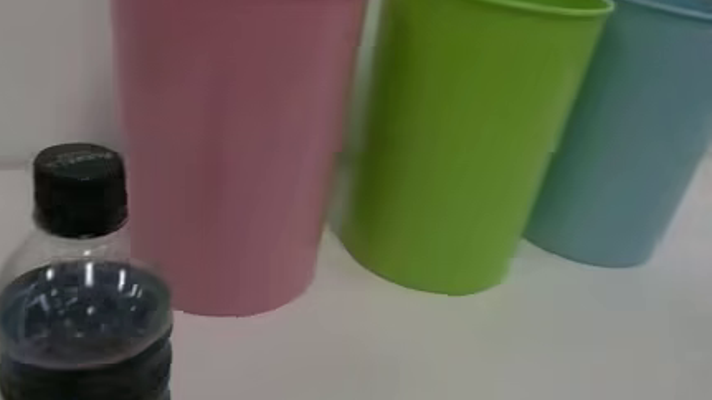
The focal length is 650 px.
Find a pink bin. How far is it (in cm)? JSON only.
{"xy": [233, 90], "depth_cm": 35.7}
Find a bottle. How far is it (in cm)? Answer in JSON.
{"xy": [71, 329], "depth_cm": 22.4}
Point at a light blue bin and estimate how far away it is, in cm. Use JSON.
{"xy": [645, 113], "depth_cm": 50.1}
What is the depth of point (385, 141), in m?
0.47
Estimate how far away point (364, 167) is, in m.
0.50
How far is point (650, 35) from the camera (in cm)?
47.4
